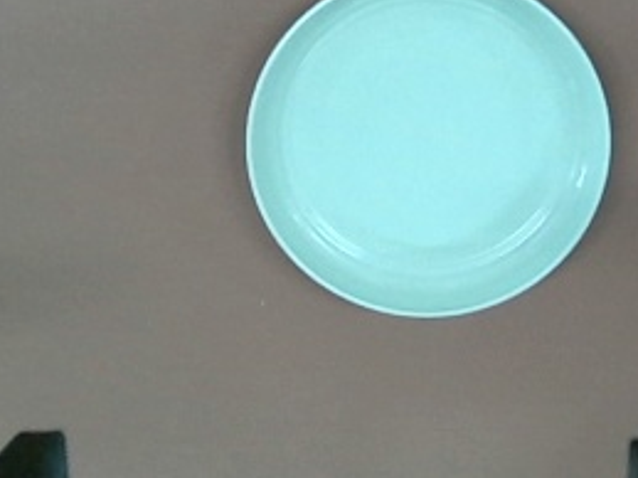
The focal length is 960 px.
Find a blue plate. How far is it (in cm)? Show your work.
Position in the image: (427, 144)
Edge pixels: (247, 142), (609, 142)
Size in pixels = 609 - 247 = 362 px
Real size ≈ 20.1 cm
Distance = focal length · real size / size in pixels = 960 · 20.1 / 362 = 53.3 cm
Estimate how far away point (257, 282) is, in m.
0.566
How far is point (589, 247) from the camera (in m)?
0.561
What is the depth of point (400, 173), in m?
0.543
